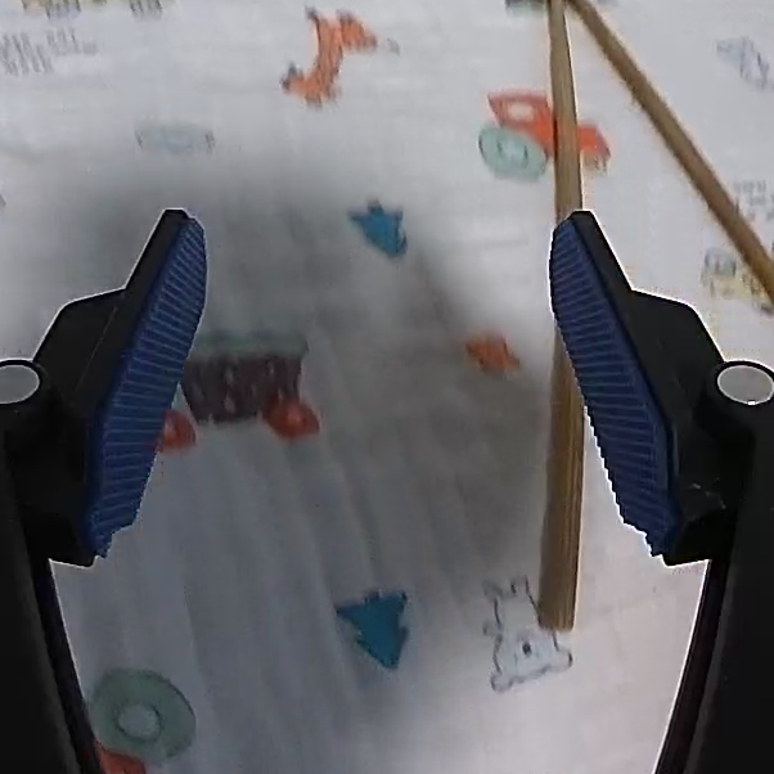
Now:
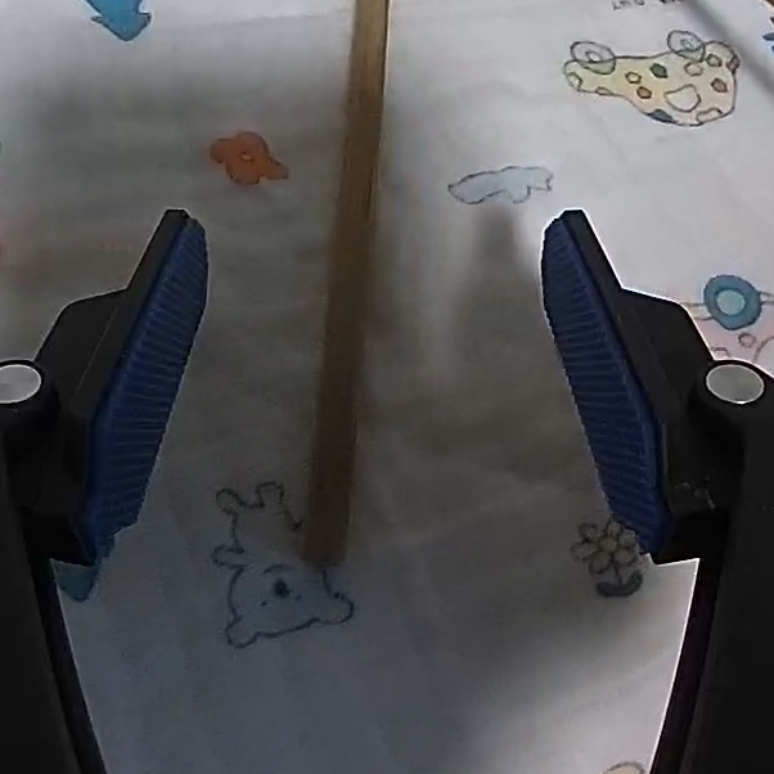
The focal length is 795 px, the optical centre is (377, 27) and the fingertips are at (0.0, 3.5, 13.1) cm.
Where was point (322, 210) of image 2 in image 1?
[545, 389]
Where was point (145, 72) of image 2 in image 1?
[408, 285]
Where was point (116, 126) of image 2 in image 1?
[392, 328]
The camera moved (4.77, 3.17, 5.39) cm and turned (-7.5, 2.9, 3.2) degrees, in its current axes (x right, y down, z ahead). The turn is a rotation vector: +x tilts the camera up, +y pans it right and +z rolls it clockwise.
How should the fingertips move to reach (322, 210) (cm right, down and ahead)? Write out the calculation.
In image 1: (545, 389)
Lens distortion: too large to triangulate
Depth by eye ≈ 14.3 cm
Right of the camera = (x - centre x) * depth / focal length = (322 - 377) * 14.3 / 795 = -1.0 cm
Down from the camera = (y - centre y) * depth / focal length = (210 - 27) * 14.3 / 795 = 3.3 cm
Offset = (right, down, depth) - fingertips = (-1.0, 3.3, 14.3) - (0.0, 3.5, 13.1) = (-1.0, -0.2, 1.2) cm
Would closing now pinch that exact spot? maybe
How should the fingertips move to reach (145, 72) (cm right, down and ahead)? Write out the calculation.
In image 1: (408, 285)
Lens distortion: small
With the camera's turn undone = (408, 285) rotated by (7.5, -2.9, -3.2) degrees = (378, 173)
Disparity in x = 378 - 145 = 233 px
Pixels from centre = 378 - 377 = 1 px
Depth = (focal length * move right - pixels from centre * move ahead) / disparity = (795 * 4.77 - 1 * 5.39) / 233 = (3792.15 - 5.39) / 233 = 3786.76 / 233 = 16.3 cm
Right of the camera ≈ -4.9 cm
Down from the camera ≈ 0.9 cm
Offset = (right, down, depth) - fingertips = (-4.9, 0.9, 16.3) - (0.0, 3.5, 13.1) = (-4.9, -2.6, 3.2) cm
Would closing now pinch that exact spot? no
